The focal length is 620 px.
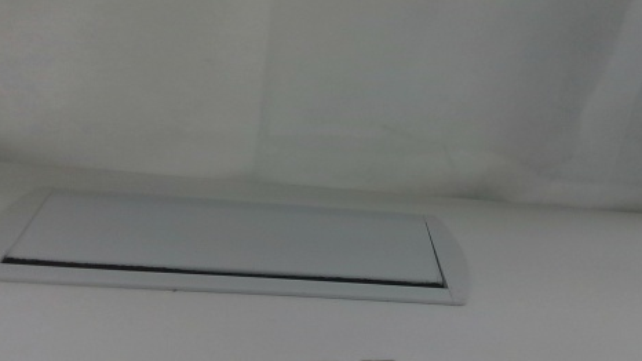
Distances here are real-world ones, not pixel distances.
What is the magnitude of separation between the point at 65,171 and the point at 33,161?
0.032 metres

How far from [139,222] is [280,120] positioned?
5.50 inches

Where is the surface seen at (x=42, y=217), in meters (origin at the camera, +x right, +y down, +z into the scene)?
(-0.198, 0.026, 0.462)

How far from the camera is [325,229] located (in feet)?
1.589

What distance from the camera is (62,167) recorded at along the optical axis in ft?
1.798

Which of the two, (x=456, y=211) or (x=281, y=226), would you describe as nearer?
(x=281, y=226)

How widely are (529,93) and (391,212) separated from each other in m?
0.154

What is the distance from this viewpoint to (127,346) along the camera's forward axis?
0.356 meters

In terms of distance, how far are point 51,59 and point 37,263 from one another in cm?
17.6

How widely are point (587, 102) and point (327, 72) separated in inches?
8.84

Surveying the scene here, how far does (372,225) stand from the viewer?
0.499m

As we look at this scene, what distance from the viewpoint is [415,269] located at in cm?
44.8

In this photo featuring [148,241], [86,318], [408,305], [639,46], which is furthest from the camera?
[639,46]

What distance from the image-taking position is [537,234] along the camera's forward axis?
0.515 meters

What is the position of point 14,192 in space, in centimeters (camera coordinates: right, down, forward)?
(-23.4, 0.9, 49.7)

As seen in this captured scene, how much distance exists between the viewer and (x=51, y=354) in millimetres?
346

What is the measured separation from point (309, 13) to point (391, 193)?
6.97 inches

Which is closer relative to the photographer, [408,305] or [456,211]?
[408,305]

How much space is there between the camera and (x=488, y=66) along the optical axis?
0.504 meters

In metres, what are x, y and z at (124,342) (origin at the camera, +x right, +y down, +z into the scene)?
(-0.110, 0.091, 0.359)

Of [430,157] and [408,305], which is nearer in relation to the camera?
[408,305]

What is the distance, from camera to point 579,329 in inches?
16.00

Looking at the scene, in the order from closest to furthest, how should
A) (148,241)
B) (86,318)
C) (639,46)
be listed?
(86,318) < (148,241) < (639,46)
